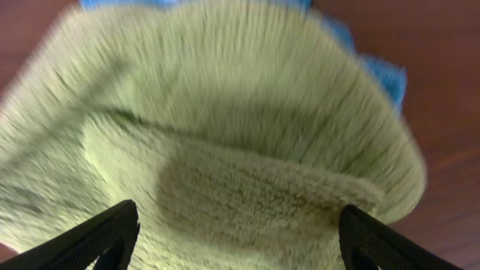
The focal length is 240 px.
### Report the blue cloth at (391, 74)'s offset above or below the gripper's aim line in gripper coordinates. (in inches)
up 1.9

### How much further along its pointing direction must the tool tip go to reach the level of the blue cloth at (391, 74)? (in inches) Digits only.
2.1

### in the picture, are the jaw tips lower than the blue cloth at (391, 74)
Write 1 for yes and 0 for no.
1

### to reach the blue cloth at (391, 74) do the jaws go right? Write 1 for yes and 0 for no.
1

